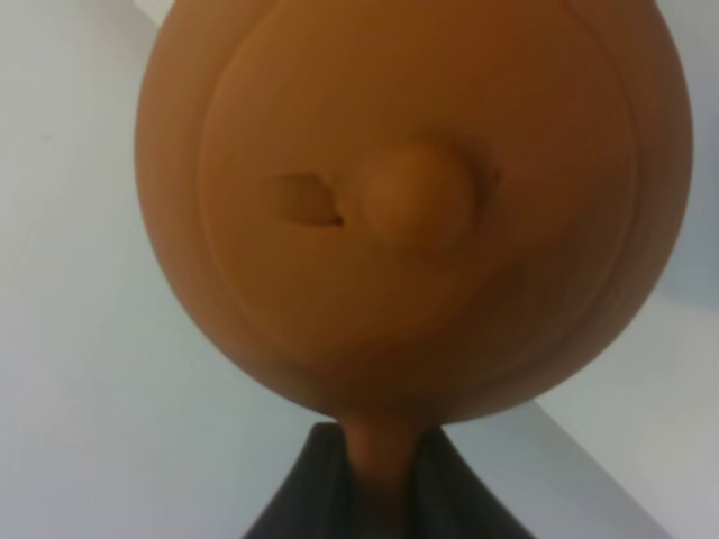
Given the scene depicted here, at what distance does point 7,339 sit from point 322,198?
11.33 inches

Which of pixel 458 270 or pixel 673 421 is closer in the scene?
pixel 458 270

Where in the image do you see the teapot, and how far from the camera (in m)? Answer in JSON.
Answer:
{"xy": [416, 202], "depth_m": 0.087}

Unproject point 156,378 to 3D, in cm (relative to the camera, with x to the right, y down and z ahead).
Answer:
(-10.4, 5.2, 34.0)

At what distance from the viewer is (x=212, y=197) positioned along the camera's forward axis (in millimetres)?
94

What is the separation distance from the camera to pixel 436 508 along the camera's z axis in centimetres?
9.1

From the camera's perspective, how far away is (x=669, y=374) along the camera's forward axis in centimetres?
22.3

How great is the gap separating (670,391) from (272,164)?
186 millimetres

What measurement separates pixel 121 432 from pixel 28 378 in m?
0.050

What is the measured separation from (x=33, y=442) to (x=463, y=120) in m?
0.310

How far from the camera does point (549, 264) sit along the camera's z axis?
9.6 cm

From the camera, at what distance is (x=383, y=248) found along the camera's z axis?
0.302ft

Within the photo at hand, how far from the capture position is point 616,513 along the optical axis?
310 mm

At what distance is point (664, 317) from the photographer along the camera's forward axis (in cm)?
20.7

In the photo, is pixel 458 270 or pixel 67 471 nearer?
pixel 458 270

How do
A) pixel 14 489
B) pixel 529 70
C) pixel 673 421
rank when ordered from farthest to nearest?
pixel 14 489, pixel 673 421, pixel 529 70

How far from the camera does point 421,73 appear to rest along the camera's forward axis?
8.6 cm

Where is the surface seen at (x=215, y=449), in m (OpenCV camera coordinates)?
(-0.075, 0.088, 0.341)
